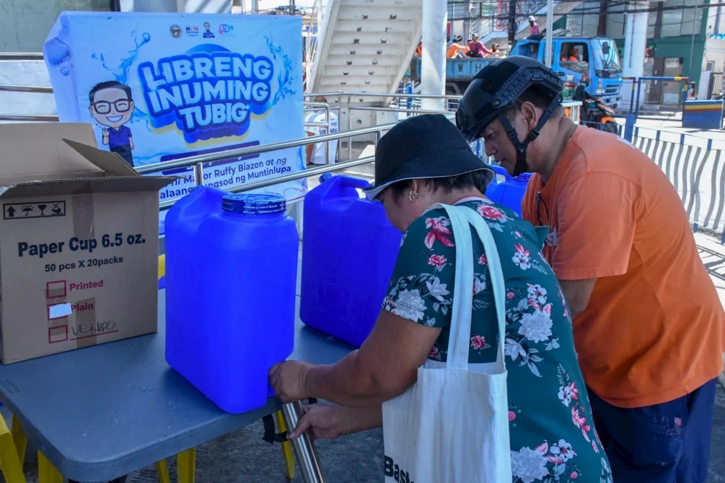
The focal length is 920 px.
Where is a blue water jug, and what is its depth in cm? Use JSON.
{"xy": [238, 301], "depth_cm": 187.8}
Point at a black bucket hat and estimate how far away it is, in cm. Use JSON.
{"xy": [422, 153], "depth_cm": 189.0}
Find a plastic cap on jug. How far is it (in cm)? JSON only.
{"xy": [254, 204], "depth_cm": 186.8}
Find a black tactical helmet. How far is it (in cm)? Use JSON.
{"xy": [504, 96], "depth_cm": 222.5}
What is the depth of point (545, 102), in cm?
228.8
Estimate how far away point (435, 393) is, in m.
1.805
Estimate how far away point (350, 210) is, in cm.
219.8
